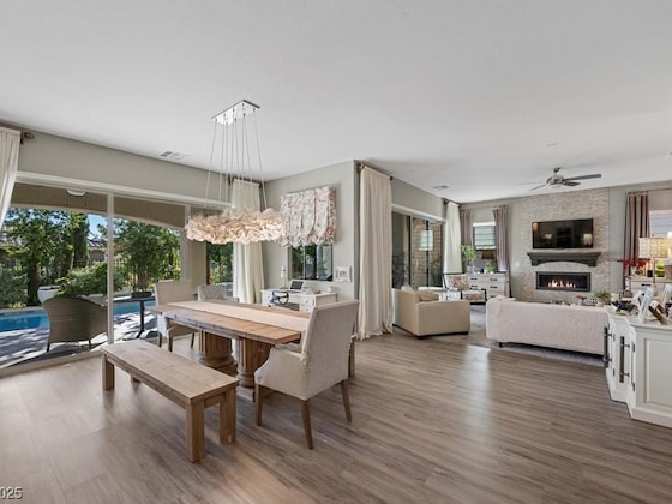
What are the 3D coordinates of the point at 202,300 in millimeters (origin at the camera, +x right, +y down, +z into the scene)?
(-1825, 662, 4252)

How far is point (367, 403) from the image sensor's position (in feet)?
9.22

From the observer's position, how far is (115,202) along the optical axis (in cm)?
449

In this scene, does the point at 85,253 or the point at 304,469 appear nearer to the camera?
the point at 304,469

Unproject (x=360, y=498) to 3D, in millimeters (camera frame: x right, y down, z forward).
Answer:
(138, 1368, 1722)

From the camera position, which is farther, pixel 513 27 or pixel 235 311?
pixel 235 311

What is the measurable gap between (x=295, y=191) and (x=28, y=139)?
354 centimetres

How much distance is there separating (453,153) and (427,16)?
294 cm

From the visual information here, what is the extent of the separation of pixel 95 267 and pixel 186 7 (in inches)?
148

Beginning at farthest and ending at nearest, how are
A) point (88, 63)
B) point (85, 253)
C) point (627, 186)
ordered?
point (627, 186) → point (85, 253) → point (88, 63)

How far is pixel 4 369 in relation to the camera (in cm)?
356

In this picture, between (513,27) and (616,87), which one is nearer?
(513,27)

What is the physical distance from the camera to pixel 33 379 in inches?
134

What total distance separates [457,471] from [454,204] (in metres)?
7.82

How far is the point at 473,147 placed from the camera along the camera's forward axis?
4.37 meters

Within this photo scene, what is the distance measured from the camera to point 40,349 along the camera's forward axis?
12.7ft

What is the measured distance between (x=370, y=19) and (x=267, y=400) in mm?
3149

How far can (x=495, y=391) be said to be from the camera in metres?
3.02

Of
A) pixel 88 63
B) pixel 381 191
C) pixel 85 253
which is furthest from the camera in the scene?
pixel 381 191

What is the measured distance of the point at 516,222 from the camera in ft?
27.3

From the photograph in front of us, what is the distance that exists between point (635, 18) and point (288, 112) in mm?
2736

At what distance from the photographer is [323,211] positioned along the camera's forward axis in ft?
17.0

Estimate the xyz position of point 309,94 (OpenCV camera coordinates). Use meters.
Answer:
(-0.25, -1.48, 2.90)
